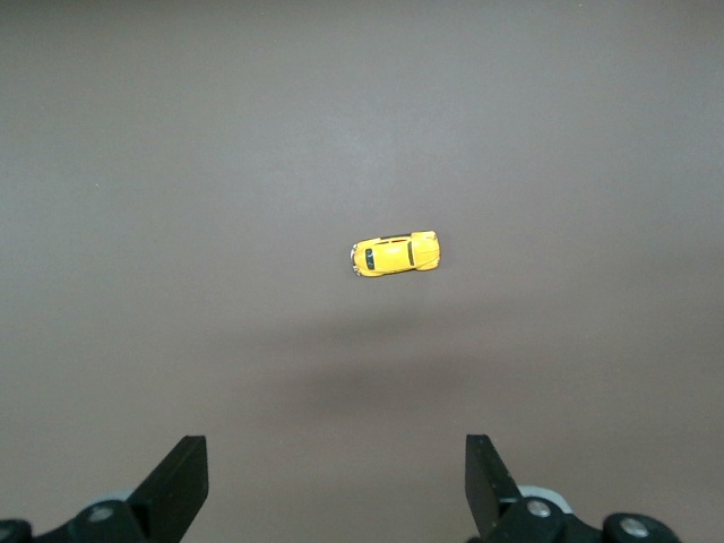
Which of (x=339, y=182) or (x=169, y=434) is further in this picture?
(x=169, y=434)

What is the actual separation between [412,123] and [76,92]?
41.7 centimetres

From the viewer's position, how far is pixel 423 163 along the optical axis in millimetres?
546

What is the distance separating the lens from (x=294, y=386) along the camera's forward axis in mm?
582

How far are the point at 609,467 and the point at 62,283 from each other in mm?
770

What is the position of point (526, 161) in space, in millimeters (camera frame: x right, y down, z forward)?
(201, -144, 544)

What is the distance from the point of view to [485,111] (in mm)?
537

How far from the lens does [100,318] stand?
1.877 feet

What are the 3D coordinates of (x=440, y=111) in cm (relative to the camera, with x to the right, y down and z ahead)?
(9.2, -20.3, 53.8)

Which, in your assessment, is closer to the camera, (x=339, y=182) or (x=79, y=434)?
(x=339, y=182)

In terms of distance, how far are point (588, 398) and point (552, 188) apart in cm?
28.3

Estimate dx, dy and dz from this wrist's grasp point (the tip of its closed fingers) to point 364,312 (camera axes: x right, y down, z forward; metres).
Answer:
(0.009, -0.015, 0.405)

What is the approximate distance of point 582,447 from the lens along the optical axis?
58.9 cm

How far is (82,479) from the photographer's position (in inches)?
23.62

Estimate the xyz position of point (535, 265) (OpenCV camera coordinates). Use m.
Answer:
(0.218, -0.014, 0.560)

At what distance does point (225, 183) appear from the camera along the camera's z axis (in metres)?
0.55

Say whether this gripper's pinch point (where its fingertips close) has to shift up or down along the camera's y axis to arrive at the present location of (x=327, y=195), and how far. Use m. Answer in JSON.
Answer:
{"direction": "up", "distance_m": 0.164}

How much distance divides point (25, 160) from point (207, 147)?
23.2cm

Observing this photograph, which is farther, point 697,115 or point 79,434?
point 79,434

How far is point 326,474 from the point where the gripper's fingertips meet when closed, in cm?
48.1

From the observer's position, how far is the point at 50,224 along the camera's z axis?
55.7 cm

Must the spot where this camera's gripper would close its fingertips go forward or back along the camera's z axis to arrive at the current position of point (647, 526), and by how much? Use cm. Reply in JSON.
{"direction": "back", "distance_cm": 7.1}

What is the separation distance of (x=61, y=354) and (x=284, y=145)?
0.41 metres

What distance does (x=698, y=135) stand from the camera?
1.766ft

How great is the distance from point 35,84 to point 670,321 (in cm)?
85.8
